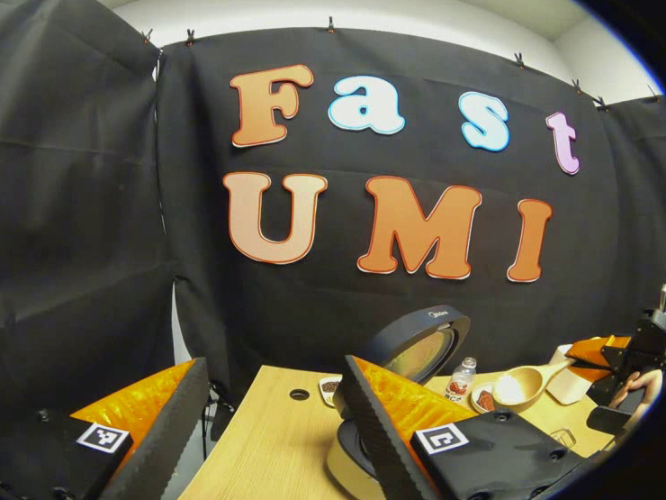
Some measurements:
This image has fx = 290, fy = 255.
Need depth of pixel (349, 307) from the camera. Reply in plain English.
Pixel (349, 307) is at a depth of 91.0 centimetres.
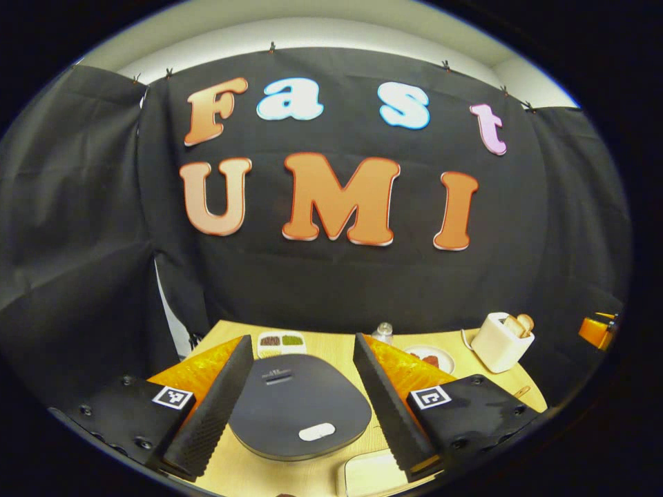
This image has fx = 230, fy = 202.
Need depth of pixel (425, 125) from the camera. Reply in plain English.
Pixel (425, 125) is at a depth of 61.0 centimetres.
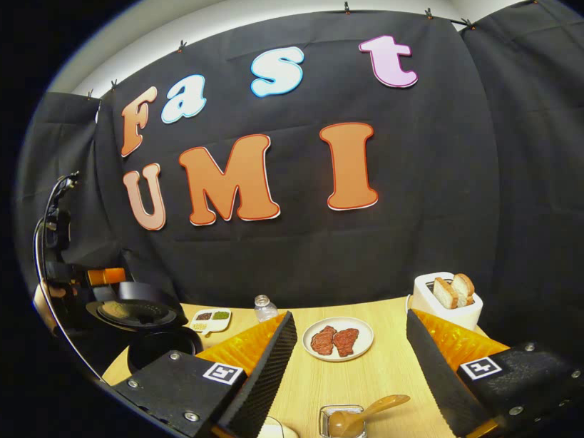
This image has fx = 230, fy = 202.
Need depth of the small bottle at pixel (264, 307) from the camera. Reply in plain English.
The small bottle at pixel (264, 307) is at a depth of 56.3 centimetres.
